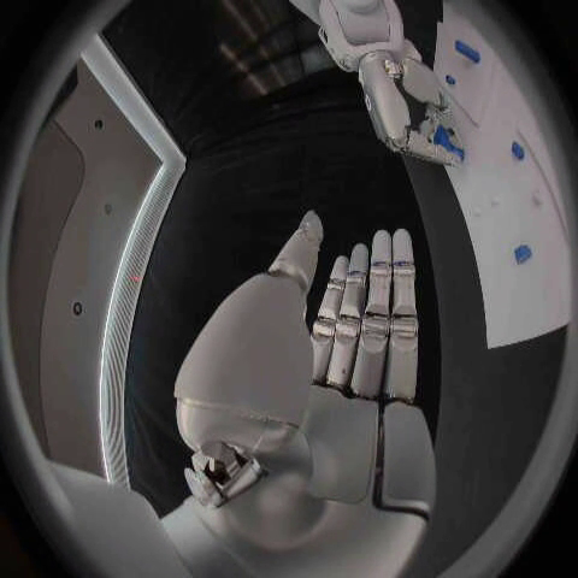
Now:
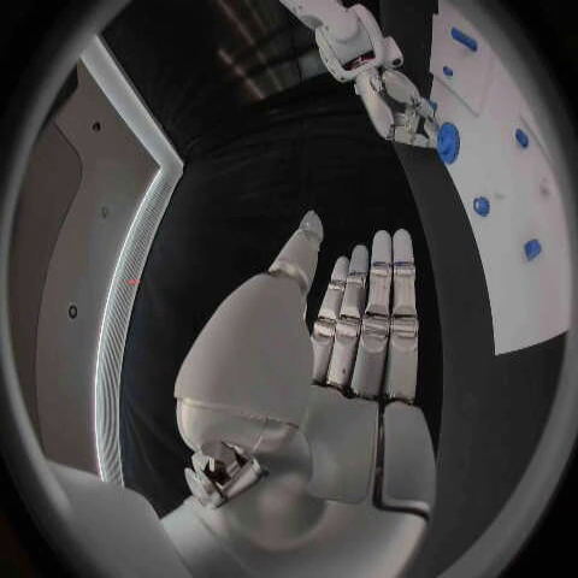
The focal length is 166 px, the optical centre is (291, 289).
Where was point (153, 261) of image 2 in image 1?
[156, 258]
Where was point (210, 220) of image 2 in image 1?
[212, 217]
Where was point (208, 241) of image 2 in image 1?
[211, 238]
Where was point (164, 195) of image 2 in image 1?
[166, 192]
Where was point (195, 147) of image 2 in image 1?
[197, 143]
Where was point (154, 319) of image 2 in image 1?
[158, 315]
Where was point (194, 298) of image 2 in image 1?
[197, 294]
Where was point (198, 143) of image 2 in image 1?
[199, 139]
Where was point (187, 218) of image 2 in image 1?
[189, 215]
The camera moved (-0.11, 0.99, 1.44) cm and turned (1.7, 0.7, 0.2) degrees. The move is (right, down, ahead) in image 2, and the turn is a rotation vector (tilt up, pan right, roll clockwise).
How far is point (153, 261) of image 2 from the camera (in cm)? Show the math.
In image 1: (156, 258)
Lens distortion: too large to triangulate
Depth by eye: about 88.5 cm
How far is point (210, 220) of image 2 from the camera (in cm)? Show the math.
In image 1: (212, 217)
Lens distortion: too large to triangulate
Depth by eye: about 83.9 cm
